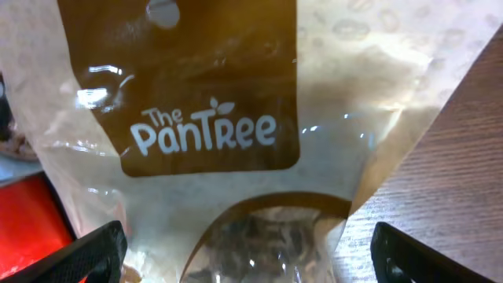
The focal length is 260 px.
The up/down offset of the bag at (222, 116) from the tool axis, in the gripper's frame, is 4.4 centimeters up.
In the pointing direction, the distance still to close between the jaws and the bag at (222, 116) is 0.8 centimeters.
